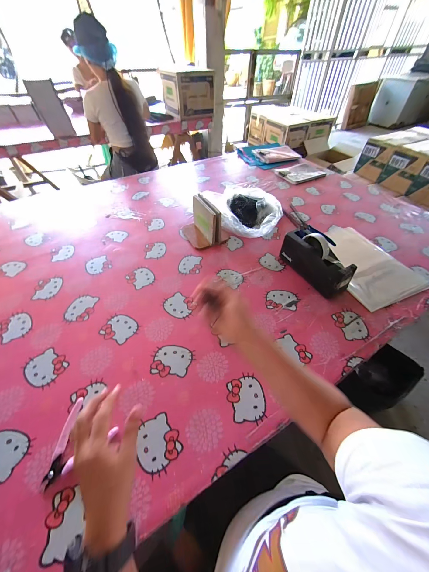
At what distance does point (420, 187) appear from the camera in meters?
1.639

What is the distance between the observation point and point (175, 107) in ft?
6.053

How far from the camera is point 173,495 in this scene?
330 mm

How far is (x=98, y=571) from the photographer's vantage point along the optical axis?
20.5cm

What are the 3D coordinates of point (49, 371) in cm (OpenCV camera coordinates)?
(-35.4, 18.3, 44.9)

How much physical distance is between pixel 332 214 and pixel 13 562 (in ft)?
3.747

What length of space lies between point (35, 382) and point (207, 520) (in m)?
0.457

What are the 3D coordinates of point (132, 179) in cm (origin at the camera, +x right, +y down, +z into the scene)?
(-41.6, -54.3, 106.3)

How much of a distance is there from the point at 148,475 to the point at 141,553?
0.903ft

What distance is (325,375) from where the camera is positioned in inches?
17.57

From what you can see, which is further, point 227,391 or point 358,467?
point 227,391

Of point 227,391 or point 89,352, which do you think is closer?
point 227,391

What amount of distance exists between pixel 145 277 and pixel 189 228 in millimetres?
268

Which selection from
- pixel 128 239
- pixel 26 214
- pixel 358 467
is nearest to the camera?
pixel 358 467

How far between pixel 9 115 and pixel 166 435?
107.16 inches

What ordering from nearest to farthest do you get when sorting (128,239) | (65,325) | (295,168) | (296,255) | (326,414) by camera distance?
(326,414) < (65,325) < (296,255) < (128,239) < (295,168)

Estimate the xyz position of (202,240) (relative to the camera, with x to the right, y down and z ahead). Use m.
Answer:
(-0.041, -0.154, 0.713)

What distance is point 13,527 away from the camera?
1.008 feet

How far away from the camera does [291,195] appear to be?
92.8 centimetres

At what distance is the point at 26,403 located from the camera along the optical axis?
1.349 feet

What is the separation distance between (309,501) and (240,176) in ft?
3.813

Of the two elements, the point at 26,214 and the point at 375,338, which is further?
the point at 26,214

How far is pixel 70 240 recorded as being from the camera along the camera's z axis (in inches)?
28.88
